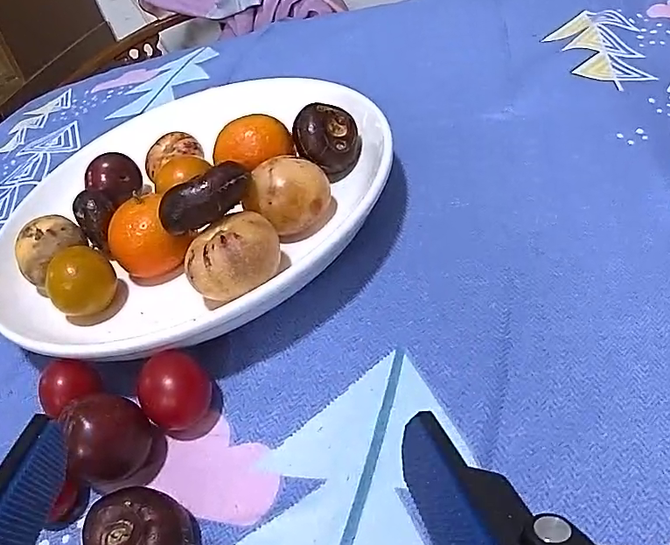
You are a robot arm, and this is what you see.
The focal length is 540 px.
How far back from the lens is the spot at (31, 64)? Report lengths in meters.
1.075 m

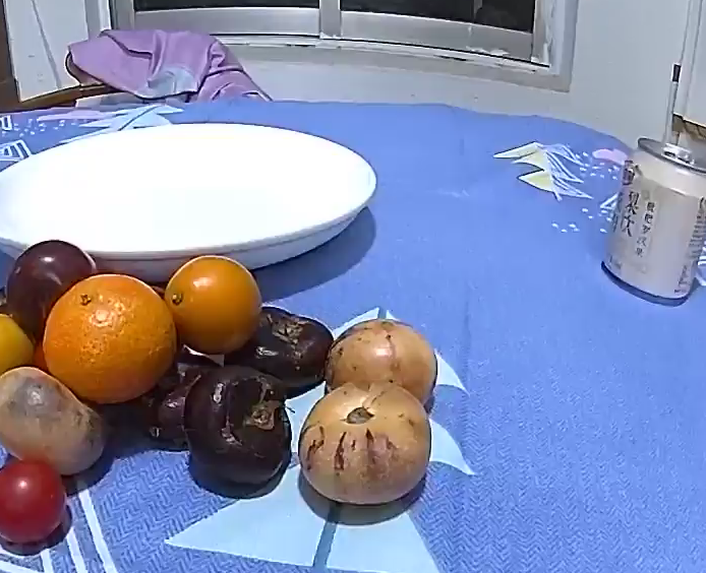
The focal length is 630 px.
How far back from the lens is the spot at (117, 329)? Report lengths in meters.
0.196 m

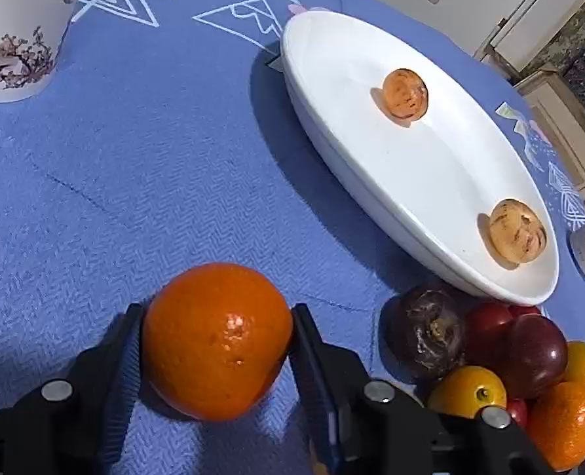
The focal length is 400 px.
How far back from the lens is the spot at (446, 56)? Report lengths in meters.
0.511 m

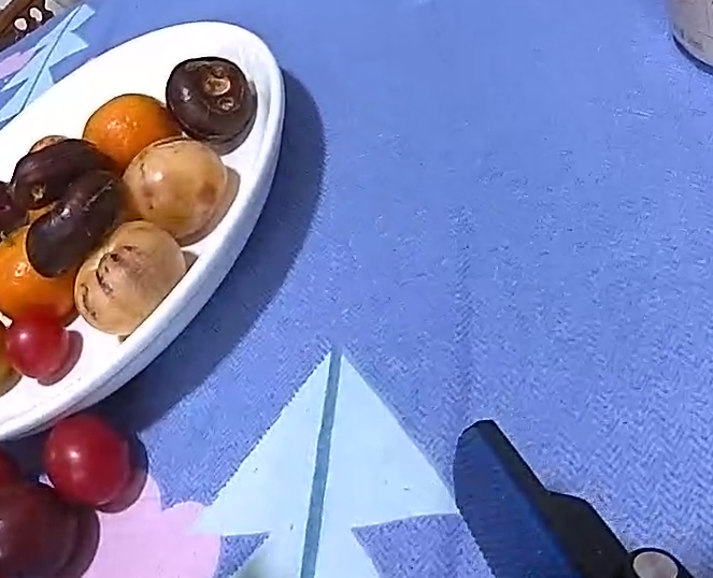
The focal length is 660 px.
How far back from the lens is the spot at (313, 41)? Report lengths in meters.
0.331 m

